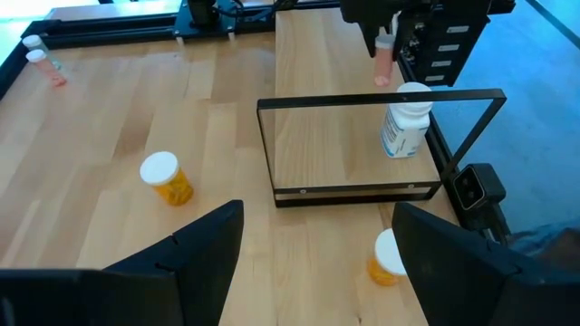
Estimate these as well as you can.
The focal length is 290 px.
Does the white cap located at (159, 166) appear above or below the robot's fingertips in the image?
above
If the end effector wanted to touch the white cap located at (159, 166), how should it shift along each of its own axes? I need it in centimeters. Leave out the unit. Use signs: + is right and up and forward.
(-16.9, -6.4, +23.0)
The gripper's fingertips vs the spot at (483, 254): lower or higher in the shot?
higher
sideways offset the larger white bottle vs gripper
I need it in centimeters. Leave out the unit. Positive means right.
+11.2
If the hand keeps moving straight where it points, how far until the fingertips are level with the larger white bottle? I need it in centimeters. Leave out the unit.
21.9
